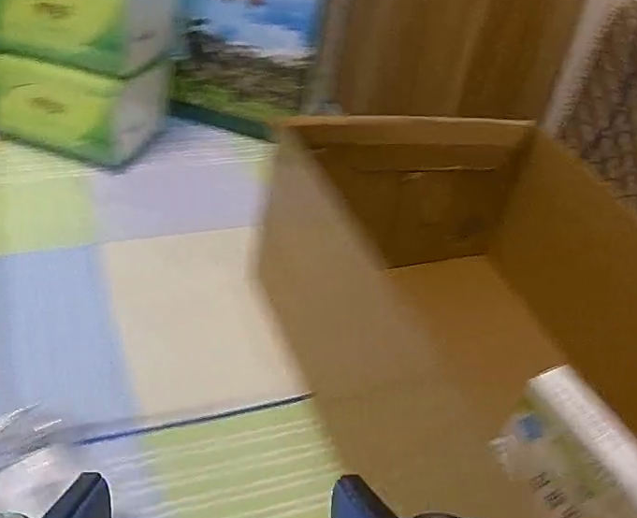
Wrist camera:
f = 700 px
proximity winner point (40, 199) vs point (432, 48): Point (40, 199)
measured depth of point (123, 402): 15.5 inches
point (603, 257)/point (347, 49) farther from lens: Point (347, 49)
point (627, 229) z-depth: 17.3 inches
